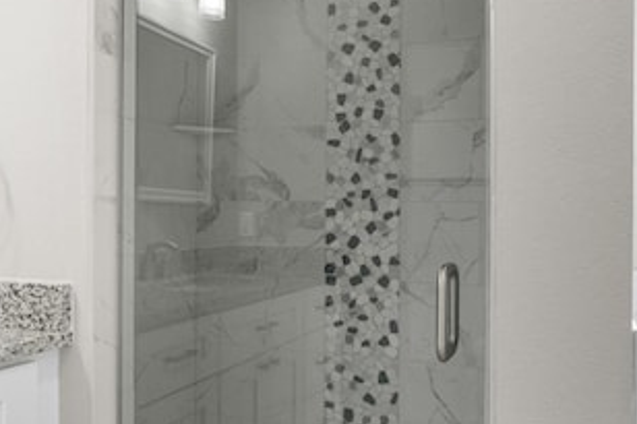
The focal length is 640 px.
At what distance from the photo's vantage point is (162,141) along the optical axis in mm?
1470

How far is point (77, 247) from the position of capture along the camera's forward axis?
4.84ft

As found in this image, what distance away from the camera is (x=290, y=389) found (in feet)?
4.40

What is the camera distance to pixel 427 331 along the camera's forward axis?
122cm

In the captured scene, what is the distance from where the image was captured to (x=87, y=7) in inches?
58.4

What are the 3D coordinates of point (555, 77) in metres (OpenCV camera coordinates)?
(0.42, -0.23, 1.11)

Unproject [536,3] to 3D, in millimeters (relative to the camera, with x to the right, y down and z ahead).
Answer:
(388, -368, 1126)

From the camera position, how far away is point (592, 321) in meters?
1.07

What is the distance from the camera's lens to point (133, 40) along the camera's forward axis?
1.51 metres

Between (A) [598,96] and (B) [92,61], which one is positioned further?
(B) [92,61]

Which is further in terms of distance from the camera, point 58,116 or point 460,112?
point 58,116

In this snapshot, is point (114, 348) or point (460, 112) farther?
point (114, 348)

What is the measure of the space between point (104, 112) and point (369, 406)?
0.86 m

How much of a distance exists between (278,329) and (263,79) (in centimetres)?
52

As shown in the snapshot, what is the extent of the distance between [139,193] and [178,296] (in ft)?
0.82

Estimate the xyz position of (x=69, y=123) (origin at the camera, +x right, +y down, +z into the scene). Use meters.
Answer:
(-0.54, -0.19, 1.49)

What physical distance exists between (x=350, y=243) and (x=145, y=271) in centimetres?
49

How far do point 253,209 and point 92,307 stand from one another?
0.43 metres

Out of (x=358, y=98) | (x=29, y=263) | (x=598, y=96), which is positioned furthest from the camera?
(x=29, y=263)

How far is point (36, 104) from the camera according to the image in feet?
5.01

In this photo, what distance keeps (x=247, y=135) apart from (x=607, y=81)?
0.71 metres

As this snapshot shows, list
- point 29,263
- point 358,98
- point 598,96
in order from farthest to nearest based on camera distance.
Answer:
point 29,263 > point 358,98 > point 598,96

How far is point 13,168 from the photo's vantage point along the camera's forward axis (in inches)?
61.2
